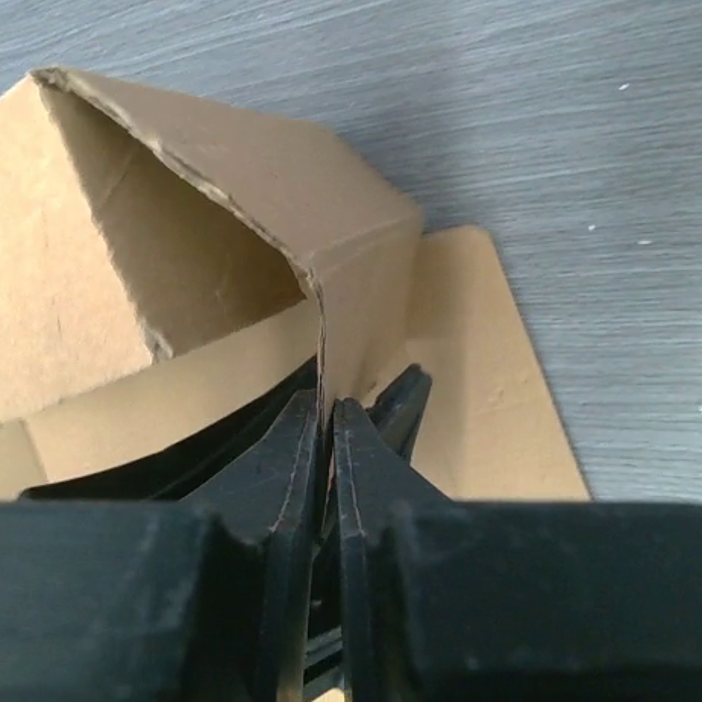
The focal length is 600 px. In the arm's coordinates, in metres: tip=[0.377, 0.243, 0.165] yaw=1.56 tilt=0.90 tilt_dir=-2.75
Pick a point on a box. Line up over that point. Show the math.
Box: pixel (93, 273)
Going straight down, the gripper lands at: (397, 382)
Gap right in the picture ≈ -0.034 m
Gap up in the picture ≈ 0.033 m
Picture right, in the arm's axes = (cos(yaw), sin(yaw)) = (cos(1.56), sin(1.56)) = (0.011, 1.000)
Picture up, in the arm's axes = (-sin(yaw), cos(yaw)) = (-1.000, 0.011)
Move = gap right · picture right + gap up · picture up = -0.034 · (0.011, 1.000) + 0.033 · (-1.000, 0.011) = (-0.033, -0.034) m
New position = tip + move = (0.377, 0.243) + (-0.033, -0.034) = (0.344, 0.209) m
Length of the move = √((-0.033)² + (-0.034)²) = 0.047 m
Lined up already (within 0.02 m)? 0.047 ≥ 0.02, so no
